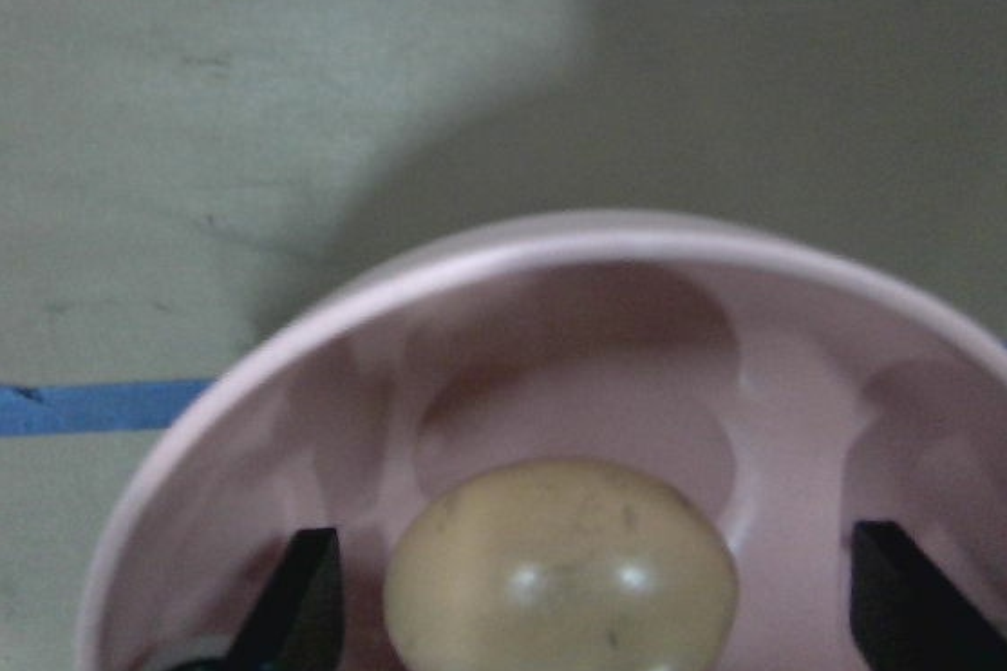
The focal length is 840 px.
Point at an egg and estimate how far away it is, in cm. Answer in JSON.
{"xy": [548, 567], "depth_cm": 12.3}
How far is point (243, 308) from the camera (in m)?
0.149
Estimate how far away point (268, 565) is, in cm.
14.5
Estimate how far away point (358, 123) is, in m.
0.139
